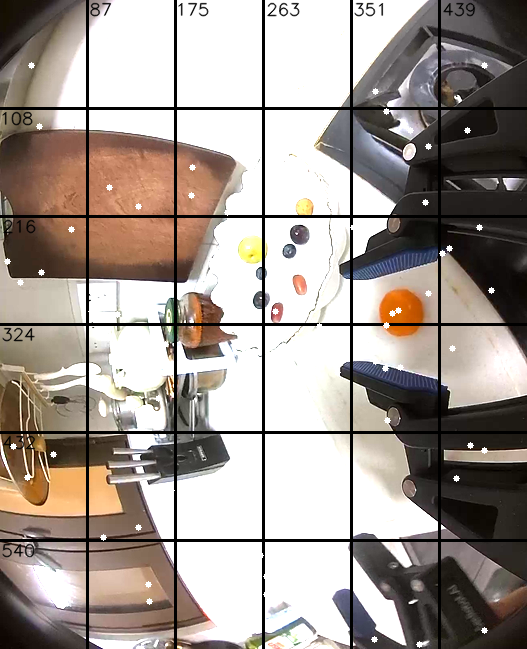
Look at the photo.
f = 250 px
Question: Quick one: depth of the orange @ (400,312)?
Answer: 208 mm.

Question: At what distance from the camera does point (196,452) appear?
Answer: 562 mm.

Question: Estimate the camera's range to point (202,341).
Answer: 430 mm.

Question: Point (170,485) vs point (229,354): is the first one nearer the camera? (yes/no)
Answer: No.

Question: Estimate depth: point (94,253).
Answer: 329 mm.

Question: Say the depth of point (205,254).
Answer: 486 mm.

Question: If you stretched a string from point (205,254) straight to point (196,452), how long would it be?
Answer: 490 mm.

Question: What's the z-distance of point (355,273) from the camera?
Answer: 107 mm.

